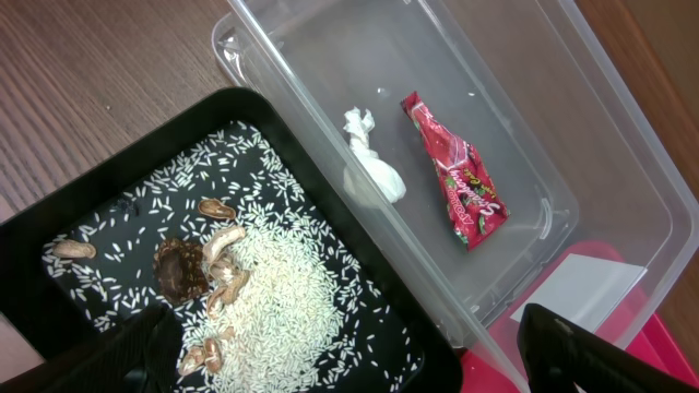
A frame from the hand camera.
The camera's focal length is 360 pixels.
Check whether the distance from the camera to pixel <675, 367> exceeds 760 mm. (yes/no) No
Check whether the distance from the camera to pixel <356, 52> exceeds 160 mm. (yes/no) Yes
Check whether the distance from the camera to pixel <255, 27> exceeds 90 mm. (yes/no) Yes
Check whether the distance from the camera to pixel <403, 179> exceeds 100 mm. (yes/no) Yes
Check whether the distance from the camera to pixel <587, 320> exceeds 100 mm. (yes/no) Yes
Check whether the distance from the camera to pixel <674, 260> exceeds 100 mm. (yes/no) Yes
